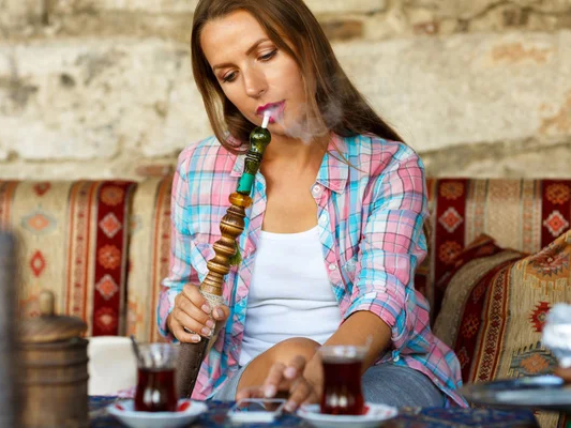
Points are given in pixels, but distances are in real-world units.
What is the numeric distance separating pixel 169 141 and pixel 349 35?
29.3 inches

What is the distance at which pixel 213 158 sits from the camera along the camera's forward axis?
2174 mm

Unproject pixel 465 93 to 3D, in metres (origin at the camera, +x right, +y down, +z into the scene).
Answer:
(0.61, -0.41, 2.94)

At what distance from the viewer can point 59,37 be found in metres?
3.16

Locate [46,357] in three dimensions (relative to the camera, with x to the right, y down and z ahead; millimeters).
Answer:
(-324, 195, 1179)

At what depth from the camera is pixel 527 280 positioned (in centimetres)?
221

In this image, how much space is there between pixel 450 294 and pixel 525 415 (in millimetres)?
1152

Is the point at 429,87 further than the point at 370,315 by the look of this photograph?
Yes

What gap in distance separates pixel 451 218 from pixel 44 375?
1.67 m

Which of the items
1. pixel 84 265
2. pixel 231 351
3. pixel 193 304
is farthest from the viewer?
pixel 84 265

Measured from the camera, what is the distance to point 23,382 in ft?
3.43

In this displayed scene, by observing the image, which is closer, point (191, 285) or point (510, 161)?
point (191, 285)

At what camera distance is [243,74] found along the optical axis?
194cm

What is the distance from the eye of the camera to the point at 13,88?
317cm

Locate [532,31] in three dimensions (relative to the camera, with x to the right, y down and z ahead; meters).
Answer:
(0.83, -0.62, 2.91)

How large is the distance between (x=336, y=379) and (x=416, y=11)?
81.5 inches

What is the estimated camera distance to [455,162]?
117 inches

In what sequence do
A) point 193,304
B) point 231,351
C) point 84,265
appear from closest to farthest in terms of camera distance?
point 193,304 → point 231,351 → point 84,265

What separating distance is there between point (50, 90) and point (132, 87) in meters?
0.30

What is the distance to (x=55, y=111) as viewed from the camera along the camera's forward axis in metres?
3.16

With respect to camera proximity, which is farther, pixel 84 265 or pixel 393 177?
pixel 84 265

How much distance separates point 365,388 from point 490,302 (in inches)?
28.0

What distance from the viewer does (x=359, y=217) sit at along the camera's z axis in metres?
2.01
